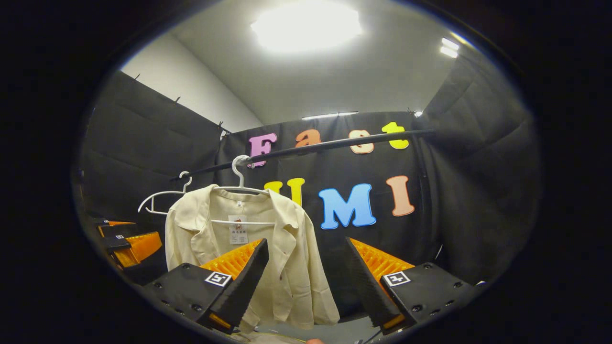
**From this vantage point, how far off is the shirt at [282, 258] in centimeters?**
~30.6 cm

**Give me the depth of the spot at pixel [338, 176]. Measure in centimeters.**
~99.9 cm

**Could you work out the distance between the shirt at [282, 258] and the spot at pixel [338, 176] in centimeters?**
~77.2 cm

